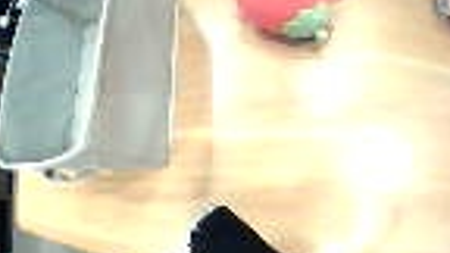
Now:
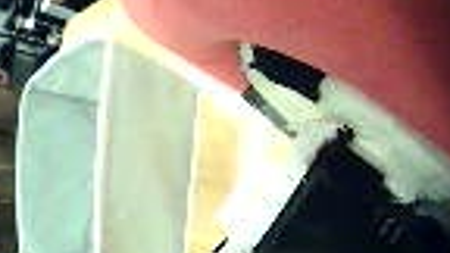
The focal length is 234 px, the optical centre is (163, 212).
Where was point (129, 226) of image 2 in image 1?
[126, 38]
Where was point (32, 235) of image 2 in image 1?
[12, 116]
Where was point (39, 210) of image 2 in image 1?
[23, 94]
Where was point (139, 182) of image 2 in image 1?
[135, 13]
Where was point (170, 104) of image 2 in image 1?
out of view
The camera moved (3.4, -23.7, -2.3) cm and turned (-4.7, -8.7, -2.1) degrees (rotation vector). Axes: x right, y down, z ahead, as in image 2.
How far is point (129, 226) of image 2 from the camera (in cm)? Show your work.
In image 1: (126, 38)
Lens distortion: too large to triangulate
Depth by eye: about 24.1 cm
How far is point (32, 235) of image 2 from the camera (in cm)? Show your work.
In image 1: (12, 116)
Lens distortion: too large to triangulate
Depth by eye: about 37.4 cm
